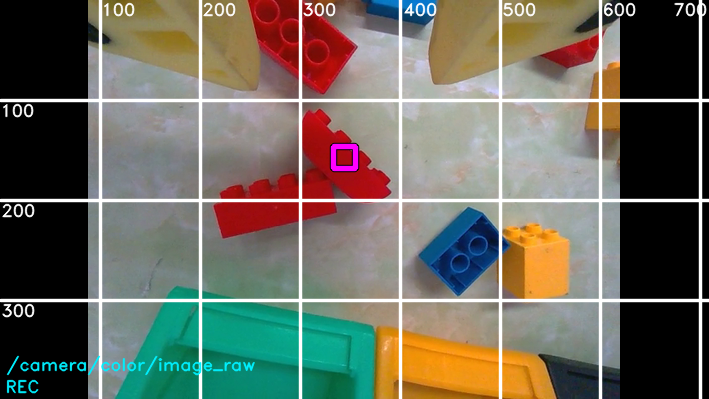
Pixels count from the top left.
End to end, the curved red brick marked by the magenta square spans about 0.060 m.
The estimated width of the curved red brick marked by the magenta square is 0.019 m.
